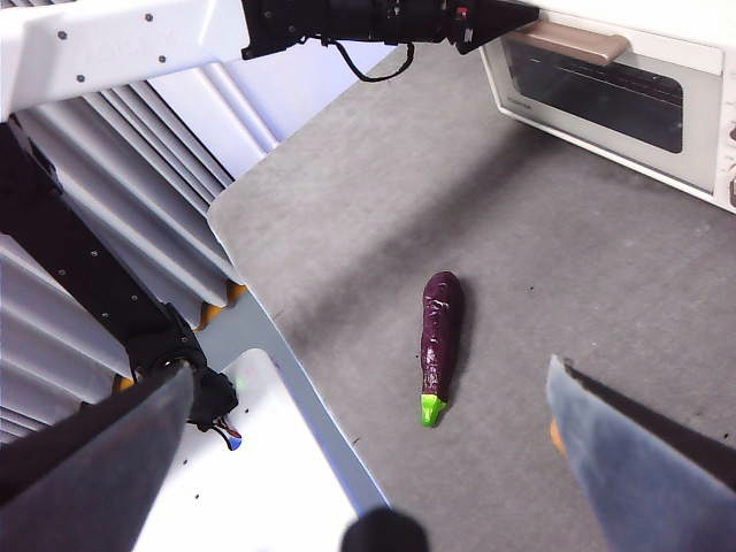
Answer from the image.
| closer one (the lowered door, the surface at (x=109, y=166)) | Not in frame |
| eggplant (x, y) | (x=439, y=338) |
